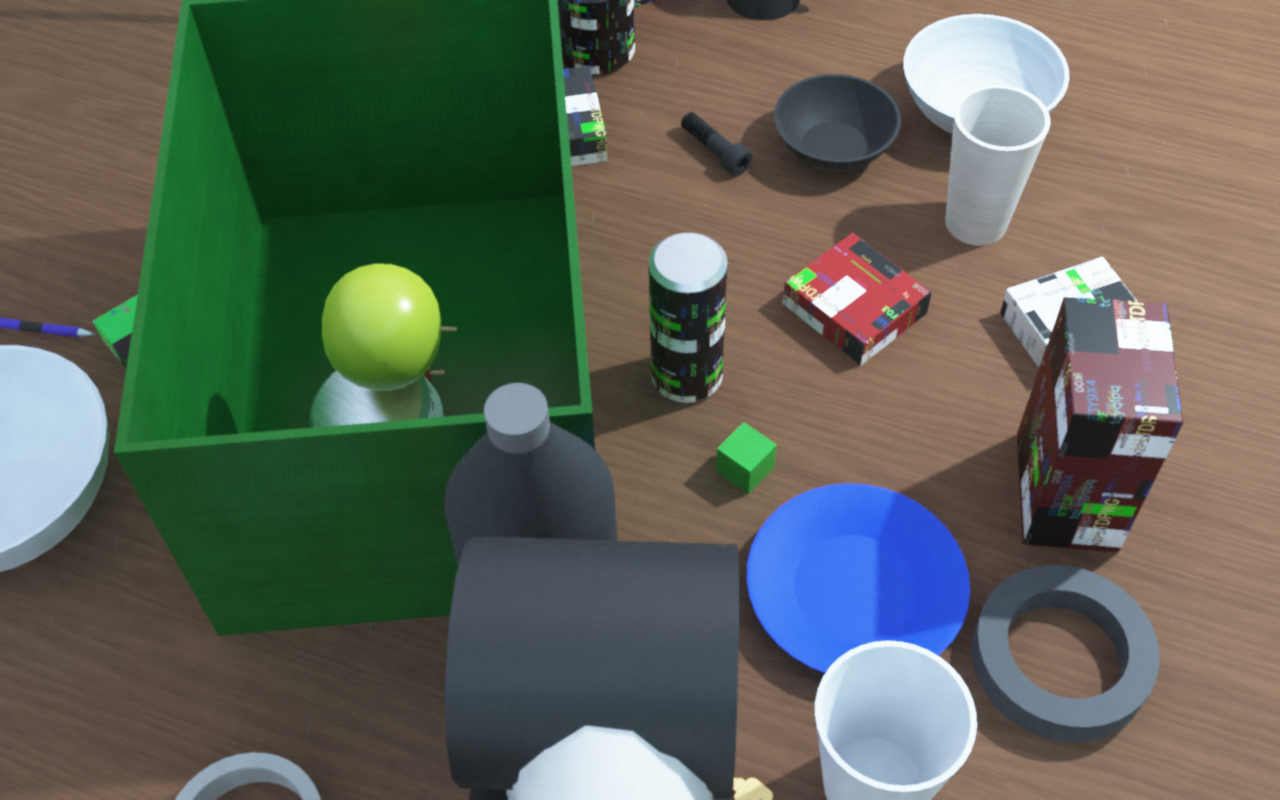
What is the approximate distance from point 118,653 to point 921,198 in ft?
2.300

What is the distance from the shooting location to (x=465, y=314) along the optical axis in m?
1.114

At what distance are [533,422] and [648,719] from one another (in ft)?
0.539

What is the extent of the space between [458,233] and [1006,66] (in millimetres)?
494

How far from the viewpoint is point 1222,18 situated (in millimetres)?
1302

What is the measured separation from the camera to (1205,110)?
1.233 meters

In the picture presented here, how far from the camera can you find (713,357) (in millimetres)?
1028

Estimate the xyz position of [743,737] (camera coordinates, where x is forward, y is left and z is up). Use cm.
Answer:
(91.2, -6.5, -21.3)

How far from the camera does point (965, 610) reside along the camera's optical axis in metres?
0.940

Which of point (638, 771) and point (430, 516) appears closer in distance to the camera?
point (638, 771)

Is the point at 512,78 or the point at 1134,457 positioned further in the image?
the point at 512,78

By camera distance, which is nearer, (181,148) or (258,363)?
(181,148)

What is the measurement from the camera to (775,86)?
126.1 cm

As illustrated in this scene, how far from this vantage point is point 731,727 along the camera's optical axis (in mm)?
574

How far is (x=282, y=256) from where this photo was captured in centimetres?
115.3

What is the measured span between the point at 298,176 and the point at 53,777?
0.486m

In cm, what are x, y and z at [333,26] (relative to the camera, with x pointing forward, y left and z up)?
(102.7, 21.8, 26.6)
